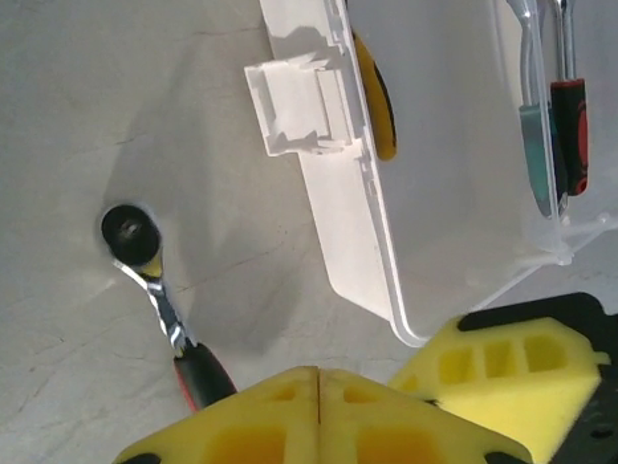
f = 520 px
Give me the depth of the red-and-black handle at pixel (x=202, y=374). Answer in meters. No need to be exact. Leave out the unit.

0.27

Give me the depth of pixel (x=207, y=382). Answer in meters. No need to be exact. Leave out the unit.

0.27

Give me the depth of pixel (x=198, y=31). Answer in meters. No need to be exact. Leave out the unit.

0.25

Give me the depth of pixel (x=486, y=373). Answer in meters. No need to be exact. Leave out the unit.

0.14

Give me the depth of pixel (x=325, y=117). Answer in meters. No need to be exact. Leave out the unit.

0.24

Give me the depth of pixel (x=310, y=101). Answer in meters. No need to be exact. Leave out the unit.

0.24

